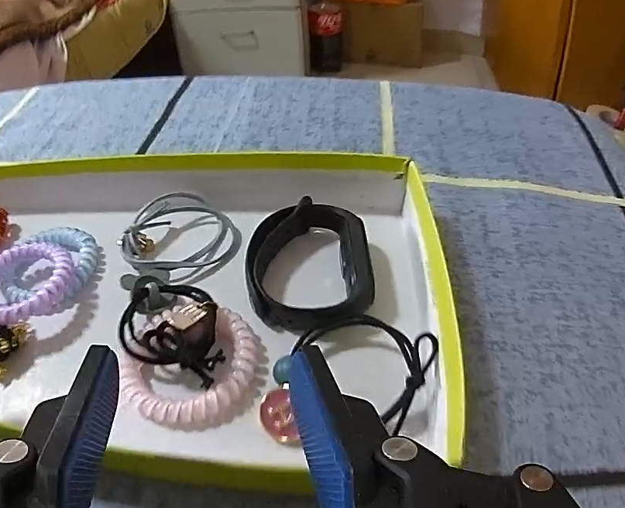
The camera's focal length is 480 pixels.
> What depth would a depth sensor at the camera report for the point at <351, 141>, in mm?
Roughly 291 mm
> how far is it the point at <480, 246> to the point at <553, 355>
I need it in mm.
Roughly 68 mm
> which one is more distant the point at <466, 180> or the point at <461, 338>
The point at <466, 180>
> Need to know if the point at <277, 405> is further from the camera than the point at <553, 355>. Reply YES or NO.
NO
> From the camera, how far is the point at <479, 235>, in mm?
Roughly 237 mm
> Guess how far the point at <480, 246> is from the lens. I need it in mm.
Roughly 232 mm
